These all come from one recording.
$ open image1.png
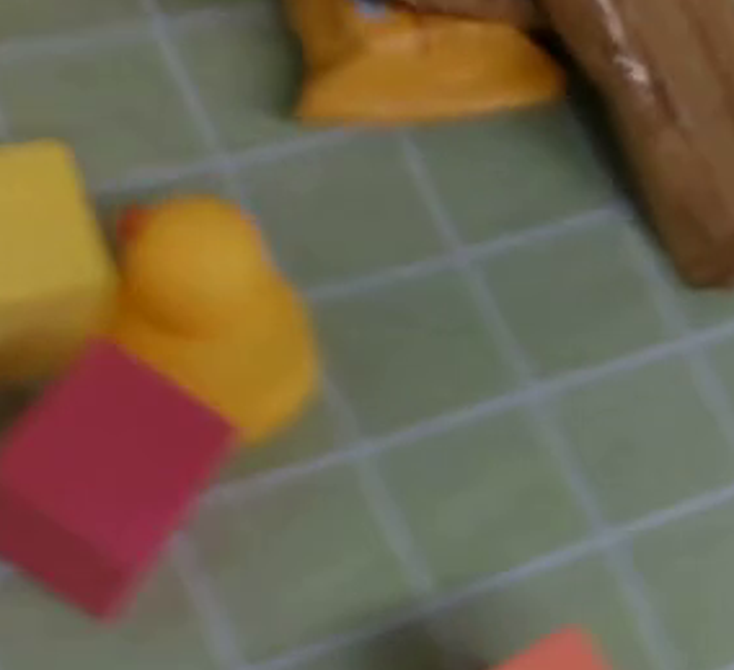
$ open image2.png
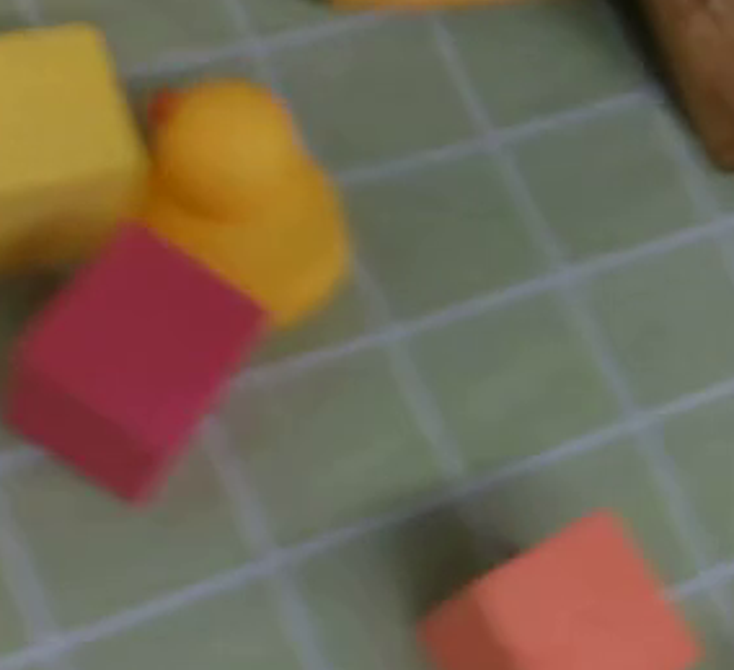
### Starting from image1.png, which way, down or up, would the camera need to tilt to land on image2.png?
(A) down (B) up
(A)

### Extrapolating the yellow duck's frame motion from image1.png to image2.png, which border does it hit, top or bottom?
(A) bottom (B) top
(B)

